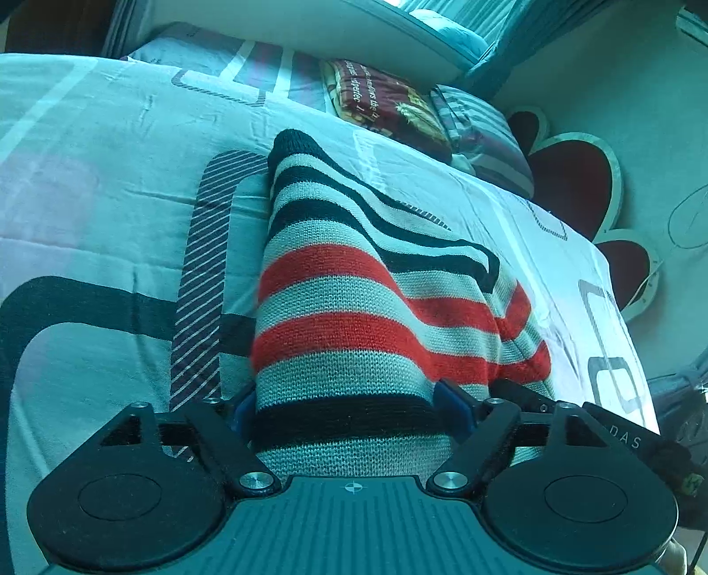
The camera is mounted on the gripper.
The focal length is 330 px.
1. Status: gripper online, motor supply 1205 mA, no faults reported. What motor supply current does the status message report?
1205 mA
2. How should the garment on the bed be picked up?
Pinch a fold of it gently and lift slowly so the fabric doesn't snag or stretch.
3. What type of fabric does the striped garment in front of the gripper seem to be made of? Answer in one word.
Knit
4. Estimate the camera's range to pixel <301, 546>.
44 millimetres
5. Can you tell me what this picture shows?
A gripper is positioned at a striped knit garment lying on a bed with a patterned sheet, with pillows further back.
